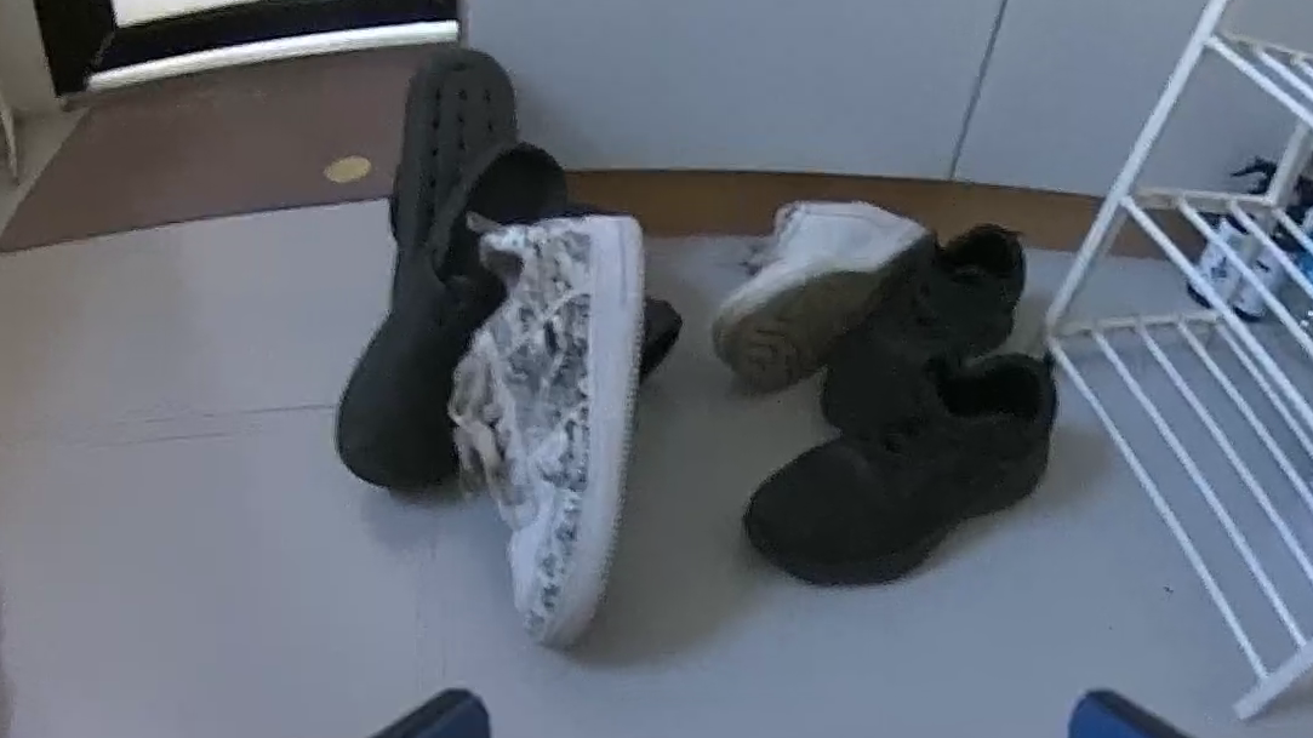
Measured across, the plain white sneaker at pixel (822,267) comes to 111 mm.
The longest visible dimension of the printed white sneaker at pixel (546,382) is 268 mm.
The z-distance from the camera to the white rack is 897 mm.
